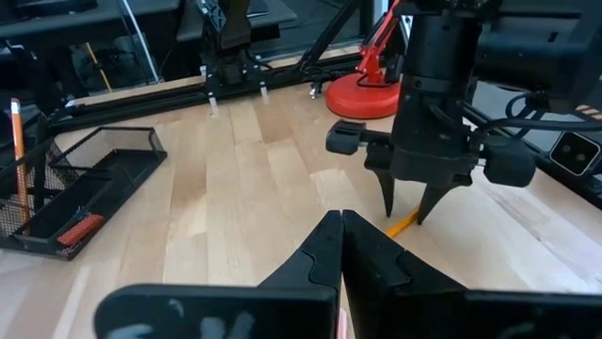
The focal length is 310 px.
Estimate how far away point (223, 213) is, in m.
0.377
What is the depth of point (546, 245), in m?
0.297
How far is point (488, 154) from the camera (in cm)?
26.4
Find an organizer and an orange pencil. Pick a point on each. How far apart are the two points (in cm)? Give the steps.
Organizer: pixel (66, 188), depth ≈ 38.1 cm
Orange pencil: pixel (15, 104), depth ≈ 36.8 cm
Gap in the image plane ≈ 11.5 cm
Depth gap = 38.1 - 36.8 = 1.3 cm
Straight-line distance = √(gap in the image plane² + depth gap²) = √(11.5² + 1.3²) = 11.6 cm
